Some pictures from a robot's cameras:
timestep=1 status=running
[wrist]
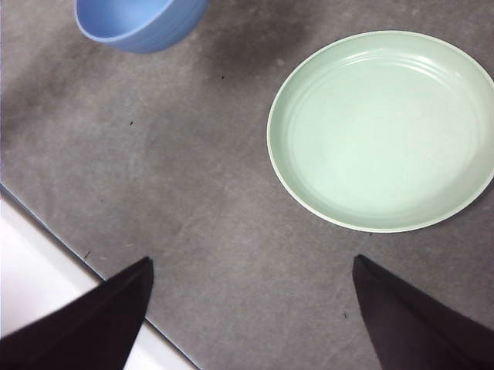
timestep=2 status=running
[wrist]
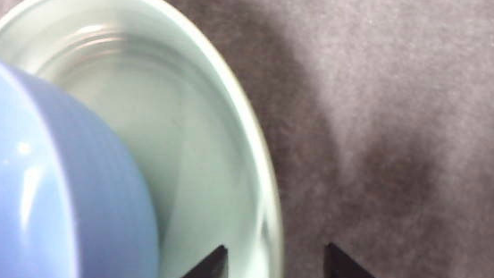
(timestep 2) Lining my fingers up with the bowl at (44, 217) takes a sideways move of 10 cm left.
